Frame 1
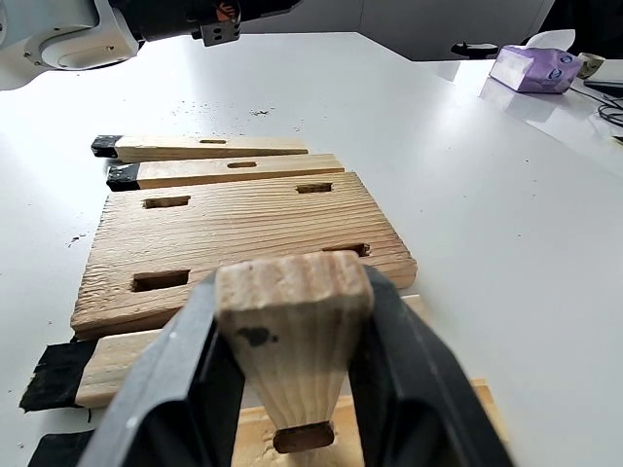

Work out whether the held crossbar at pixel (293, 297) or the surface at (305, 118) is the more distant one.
The surface at (305, 118)
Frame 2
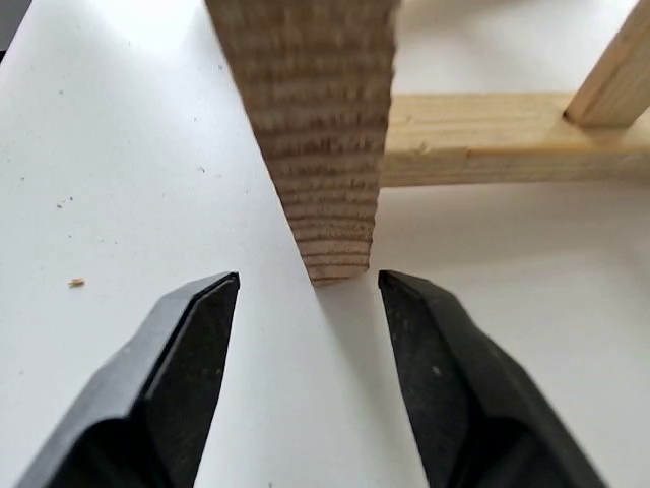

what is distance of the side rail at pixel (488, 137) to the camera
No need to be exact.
4 inches
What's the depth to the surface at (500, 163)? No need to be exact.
4 inches
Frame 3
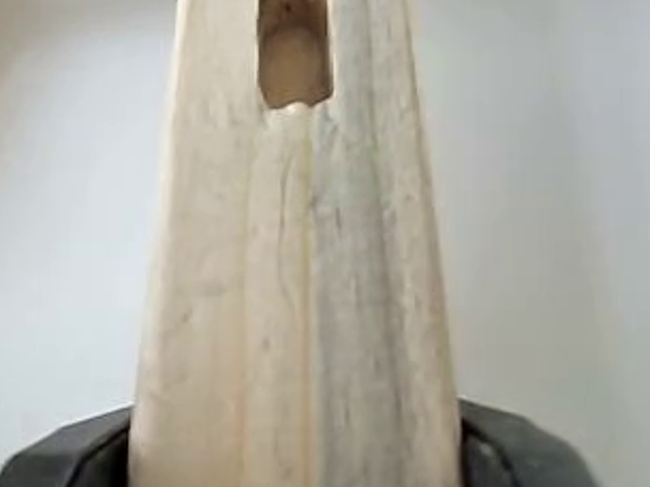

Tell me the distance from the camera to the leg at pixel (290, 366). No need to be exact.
3 inches
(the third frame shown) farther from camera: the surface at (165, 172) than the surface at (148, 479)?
Yes
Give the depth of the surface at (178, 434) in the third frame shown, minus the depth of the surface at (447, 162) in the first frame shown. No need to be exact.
-12 inches
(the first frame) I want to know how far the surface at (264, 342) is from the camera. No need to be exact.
3 inches
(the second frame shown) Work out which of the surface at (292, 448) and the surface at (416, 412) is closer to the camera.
The surface at (416, 412)
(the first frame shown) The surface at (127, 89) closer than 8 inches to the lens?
No
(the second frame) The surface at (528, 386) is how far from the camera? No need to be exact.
2 inches
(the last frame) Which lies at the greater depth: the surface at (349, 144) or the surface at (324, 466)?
The surface at (349, 144)
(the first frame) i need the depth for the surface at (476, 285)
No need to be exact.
9 inches
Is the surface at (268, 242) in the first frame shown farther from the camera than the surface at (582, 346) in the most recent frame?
Yes
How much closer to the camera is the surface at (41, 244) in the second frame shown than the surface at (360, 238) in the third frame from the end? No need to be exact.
4 inches
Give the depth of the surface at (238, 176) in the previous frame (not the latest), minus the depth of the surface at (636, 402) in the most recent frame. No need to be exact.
2 inches
